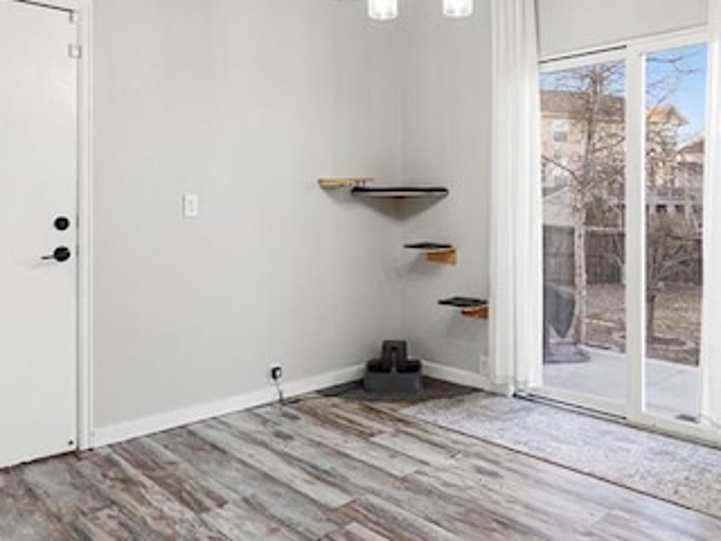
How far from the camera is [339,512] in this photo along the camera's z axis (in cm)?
264

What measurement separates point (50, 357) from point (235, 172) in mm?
1388

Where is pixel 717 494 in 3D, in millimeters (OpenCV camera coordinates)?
(1521, 946, 2628)

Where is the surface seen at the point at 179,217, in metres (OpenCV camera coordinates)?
(-1.00, -0.31, 3.61)

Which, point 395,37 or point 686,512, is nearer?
point 686,512

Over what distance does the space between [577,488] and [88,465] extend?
2288 mm

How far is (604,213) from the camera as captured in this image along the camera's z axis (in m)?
3.58

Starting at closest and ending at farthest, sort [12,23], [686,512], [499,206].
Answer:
[686,512] → [12,23] → [499,206]

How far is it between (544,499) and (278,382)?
1.96 m

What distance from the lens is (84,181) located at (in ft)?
10.6

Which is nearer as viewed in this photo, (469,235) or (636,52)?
(636,52)

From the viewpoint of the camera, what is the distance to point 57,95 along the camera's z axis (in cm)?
314

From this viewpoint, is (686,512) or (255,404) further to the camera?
(255,404)

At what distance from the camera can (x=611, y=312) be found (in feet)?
11.8

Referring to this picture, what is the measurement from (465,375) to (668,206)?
1.79 metres

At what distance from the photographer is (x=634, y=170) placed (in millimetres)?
3355

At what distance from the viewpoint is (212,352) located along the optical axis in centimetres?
382

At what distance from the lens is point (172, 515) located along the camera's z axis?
2.67 meters

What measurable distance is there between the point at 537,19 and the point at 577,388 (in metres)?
2.30

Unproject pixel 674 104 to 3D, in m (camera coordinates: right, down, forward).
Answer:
(1.70, -0.89, 3.20)

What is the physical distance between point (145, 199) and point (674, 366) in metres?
3.03

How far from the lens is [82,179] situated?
3242 millimetres

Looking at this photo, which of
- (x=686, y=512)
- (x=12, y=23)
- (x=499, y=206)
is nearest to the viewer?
(x=686, y=512)
